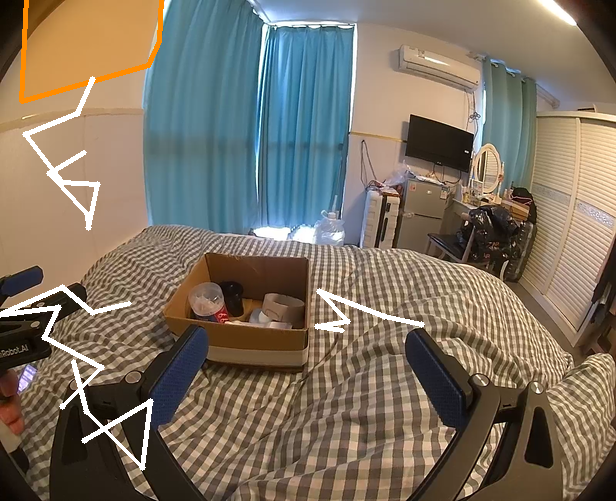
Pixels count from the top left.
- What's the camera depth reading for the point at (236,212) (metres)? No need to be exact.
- Depth: 2.1 metres.
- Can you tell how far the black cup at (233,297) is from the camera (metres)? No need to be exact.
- Its depth is about 0.4 metres.
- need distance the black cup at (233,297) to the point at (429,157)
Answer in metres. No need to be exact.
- Best guess: 2.3 metres.
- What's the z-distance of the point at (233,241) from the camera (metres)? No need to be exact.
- Depth: 0.7 metres.
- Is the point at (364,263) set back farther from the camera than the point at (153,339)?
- yes
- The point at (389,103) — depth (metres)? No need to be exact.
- It's roughly 1.9 metres from the lens.
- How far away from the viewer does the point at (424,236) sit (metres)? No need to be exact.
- About 2.0 metres from the camera.
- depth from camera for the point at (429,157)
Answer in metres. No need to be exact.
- Around 2.0 metres.
